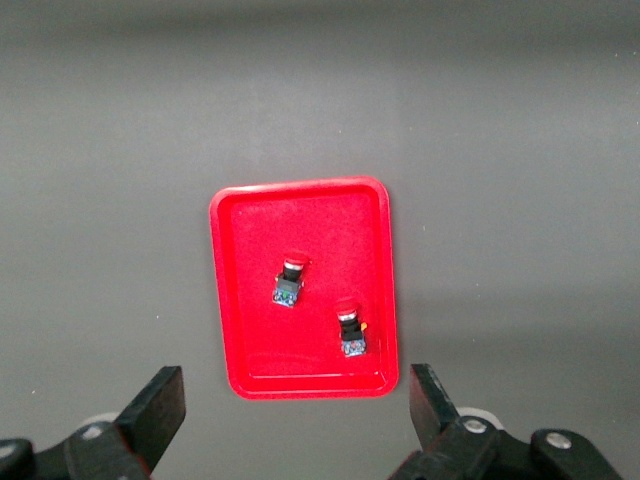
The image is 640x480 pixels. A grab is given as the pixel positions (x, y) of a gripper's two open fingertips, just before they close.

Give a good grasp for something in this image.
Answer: [[335, 343], [368, 318]]

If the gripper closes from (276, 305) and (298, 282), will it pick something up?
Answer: No

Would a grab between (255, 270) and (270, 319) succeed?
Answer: No

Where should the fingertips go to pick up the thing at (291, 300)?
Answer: [[272, 275], [309, 283]]

